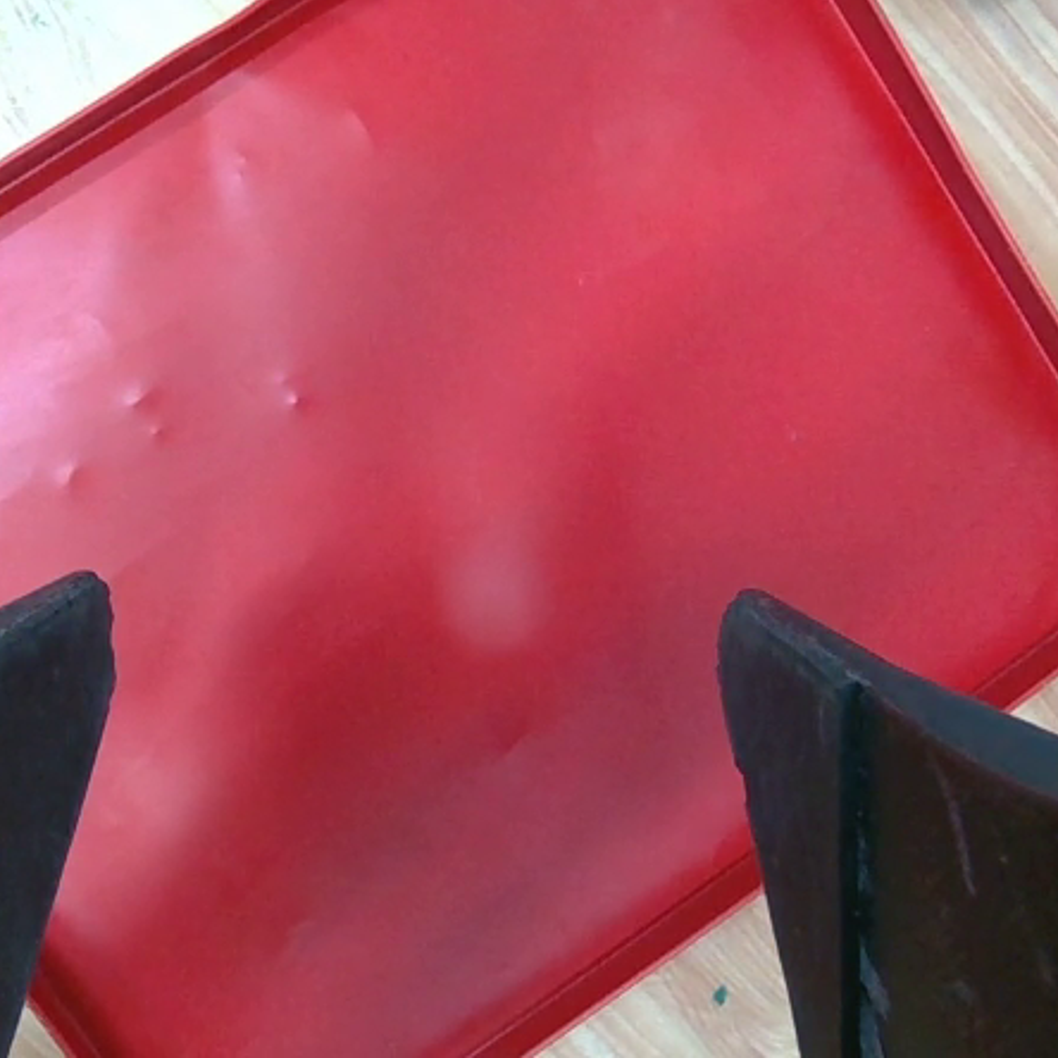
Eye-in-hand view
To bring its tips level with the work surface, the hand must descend 5.8 centimetres.
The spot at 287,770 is 0.0 centimetres above the work surface.
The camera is 20.7 centimetres above the work surface.
